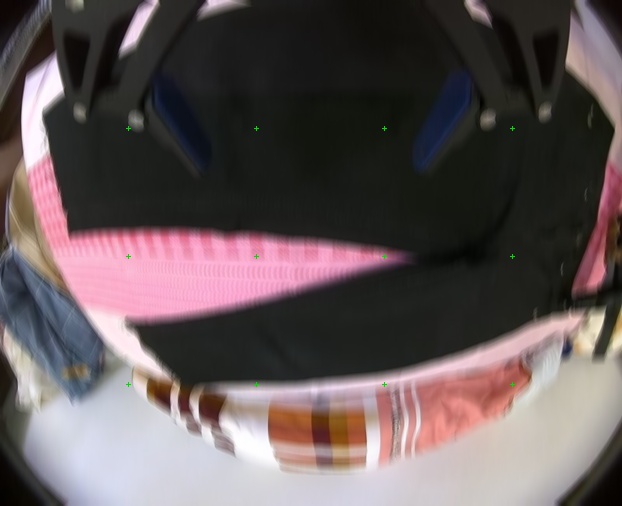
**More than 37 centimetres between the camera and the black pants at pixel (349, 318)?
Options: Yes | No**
No

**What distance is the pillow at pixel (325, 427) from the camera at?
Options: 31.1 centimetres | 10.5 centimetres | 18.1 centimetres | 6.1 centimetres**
31.1 centimetres

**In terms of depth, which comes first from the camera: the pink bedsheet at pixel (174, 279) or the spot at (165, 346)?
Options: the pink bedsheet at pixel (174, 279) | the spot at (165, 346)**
the pink bedsheet at pixel (174, 279)

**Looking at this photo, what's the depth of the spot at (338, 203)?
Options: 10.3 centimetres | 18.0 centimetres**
18.0 centimetres

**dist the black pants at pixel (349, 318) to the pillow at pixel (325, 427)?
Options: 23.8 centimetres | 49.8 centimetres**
23.8 centimetres

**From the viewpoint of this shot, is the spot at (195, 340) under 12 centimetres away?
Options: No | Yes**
No

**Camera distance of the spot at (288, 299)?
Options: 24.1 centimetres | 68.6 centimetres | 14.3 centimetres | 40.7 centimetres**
24.1 centimetres

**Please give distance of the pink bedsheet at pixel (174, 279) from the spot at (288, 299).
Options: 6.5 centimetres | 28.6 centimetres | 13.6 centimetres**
13.6 centimetres

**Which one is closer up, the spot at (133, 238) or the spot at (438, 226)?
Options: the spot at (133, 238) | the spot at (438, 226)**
the spot at (438, 226)

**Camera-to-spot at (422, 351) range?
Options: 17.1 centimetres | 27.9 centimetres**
27.9 centimetres

